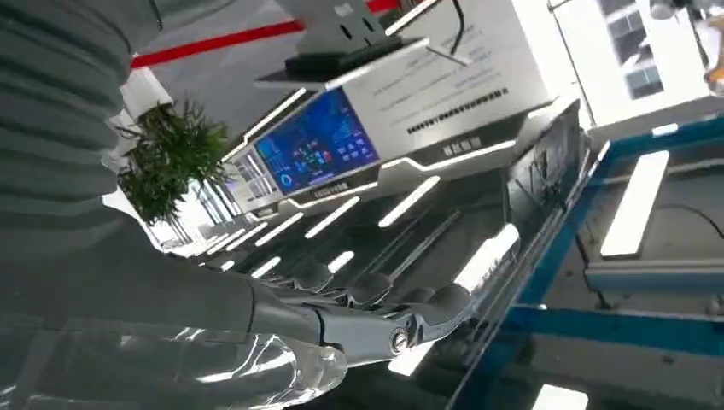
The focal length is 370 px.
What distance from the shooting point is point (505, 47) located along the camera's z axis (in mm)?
4825

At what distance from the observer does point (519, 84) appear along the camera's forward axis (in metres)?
4.950

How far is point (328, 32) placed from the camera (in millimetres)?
1030
